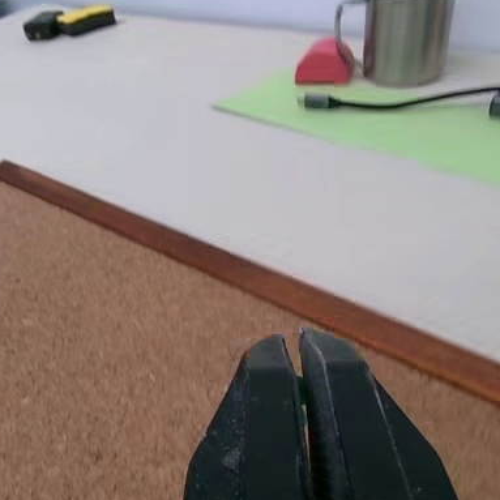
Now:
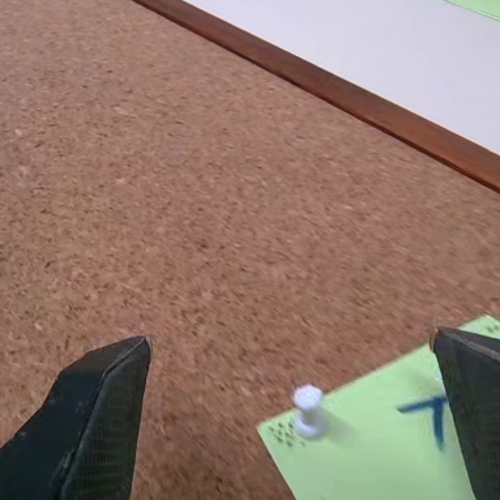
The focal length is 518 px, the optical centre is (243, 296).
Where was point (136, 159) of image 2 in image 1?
[39, 374]
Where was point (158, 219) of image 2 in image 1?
[59, 436]
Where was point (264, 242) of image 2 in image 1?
[152, 442]
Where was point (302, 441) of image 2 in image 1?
out of view
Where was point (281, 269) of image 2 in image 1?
[166, 469]
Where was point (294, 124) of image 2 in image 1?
[180, 306]
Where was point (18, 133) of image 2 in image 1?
out of view
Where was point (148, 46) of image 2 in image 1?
[52, 246]
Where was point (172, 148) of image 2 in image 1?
[72, 354]
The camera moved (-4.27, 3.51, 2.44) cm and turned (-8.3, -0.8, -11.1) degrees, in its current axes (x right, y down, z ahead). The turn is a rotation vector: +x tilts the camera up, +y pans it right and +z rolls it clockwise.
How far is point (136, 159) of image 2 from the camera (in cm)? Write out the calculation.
Match in image 1: (39, 374)
Lens distortion: small
Without the rotation = (39, 374) rotated by (8.3, 0.8, 11.1) degrees = (45, 259)
Disparity in y = 259 − 159 = 100 px
Pixels from centre = 259 − 296 = -37 px
Depth = (focal length × move down − pixels from centre × move ahead) ÷ disparity = (518 × 3.51 − (-37) × 2.44) ÷ 100 = (1818.18 − (-90.28)) ÷ 100 = 1908.46 ÷ 100 = 19.1 cm
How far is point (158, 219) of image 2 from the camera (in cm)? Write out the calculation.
Match in image 1: (59, 436)
Lens distortion: small
Without the rotation = (59, 436) rotated by (8.3, 0.8, 11.1) degrees = (55, 322)
Disparity in x = 55 − 158 = -103 px
Pixels from centre = 55 − 243 = -188 px
Depth = (focal length × move right − pixels from centre × move ahead) ÷ disparity = (518 × (-4.27) − (-188) × 2.44) ÷ (-103) = (-2211.86 − (-458.72)) ÷ (-103) = -1753.14 ÷ (-103) = 17.0 cm
